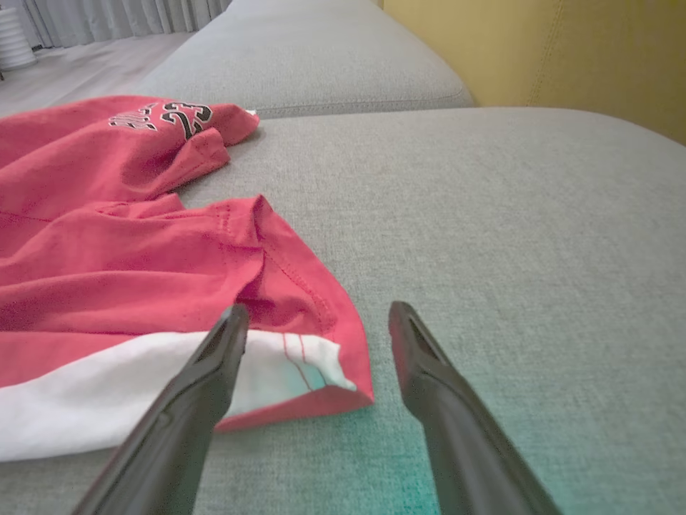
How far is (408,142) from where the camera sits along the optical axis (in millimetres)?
285

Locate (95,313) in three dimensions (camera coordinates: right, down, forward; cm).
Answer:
(-9.6, 2.1, 12.7)

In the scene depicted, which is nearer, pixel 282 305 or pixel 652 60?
pixel 282 305

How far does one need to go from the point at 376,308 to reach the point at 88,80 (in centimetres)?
258.3

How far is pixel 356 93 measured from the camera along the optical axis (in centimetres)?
50.9

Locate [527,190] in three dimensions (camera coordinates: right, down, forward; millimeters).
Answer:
(113, -41, 230)

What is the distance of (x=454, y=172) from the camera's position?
244mm

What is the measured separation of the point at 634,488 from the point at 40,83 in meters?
2.904

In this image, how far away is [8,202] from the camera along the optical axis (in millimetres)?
154

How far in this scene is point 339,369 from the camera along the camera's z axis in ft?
0.372

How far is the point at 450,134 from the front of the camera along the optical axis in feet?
0.995

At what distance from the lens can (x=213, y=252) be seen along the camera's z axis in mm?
149

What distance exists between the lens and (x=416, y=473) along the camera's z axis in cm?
10.8

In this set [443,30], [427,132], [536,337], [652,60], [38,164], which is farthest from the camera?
[443,30]

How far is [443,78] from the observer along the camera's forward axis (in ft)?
1.816

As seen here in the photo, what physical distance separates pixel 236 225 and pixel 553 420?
13.9cm

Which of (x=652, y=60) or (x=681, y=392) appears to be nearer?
(x=681, y=392)

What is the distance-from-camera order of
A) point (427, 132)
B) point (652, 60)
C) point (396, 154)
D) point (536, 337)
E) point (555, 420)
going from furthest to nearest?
point (652, 60) > point (427, 132) > point (396, 154) > point (536, 337) > point (555, 420)

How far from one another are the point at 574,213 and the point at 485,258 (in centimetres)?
7.5

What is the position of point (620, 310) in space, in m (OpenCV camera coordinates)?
(0.119, 0.023, 0.157)

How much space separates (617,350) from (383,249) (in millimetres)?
104

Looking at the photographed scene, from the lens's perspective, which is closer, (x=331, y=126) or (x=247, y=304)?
(x=247, y=304)

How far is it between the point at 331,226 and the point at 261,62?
480 millimetres
